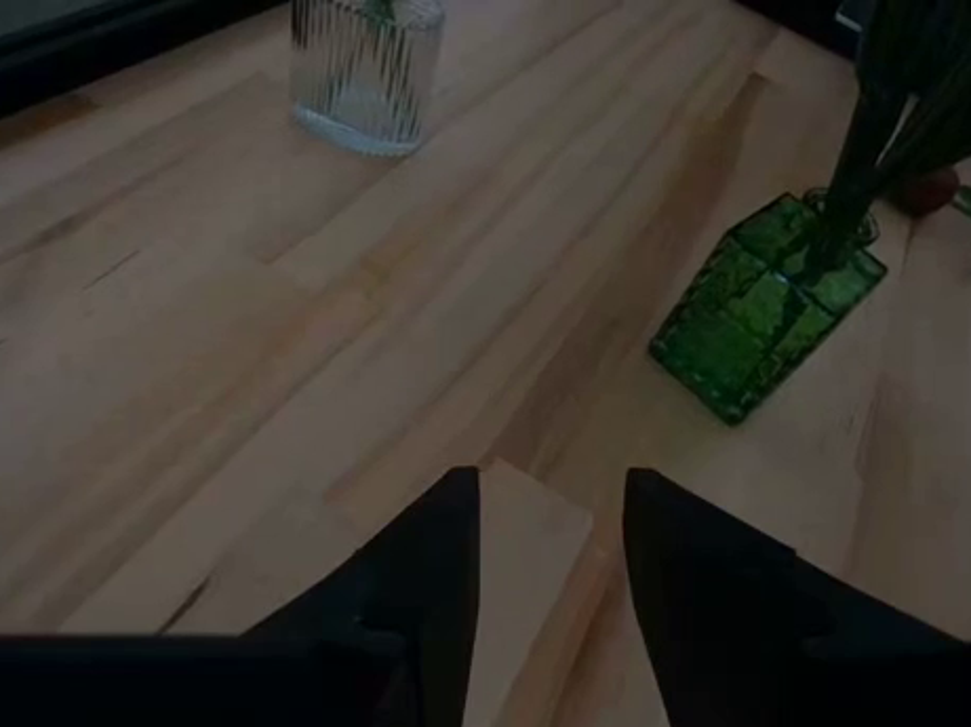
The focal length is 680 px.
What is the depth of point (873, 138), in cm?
22.1
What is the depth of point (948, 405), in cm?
33.7
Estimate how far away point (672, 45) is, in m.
0.500
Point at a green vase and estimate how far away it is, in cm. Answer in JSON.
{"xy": [755, 315], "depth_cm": 26.1}
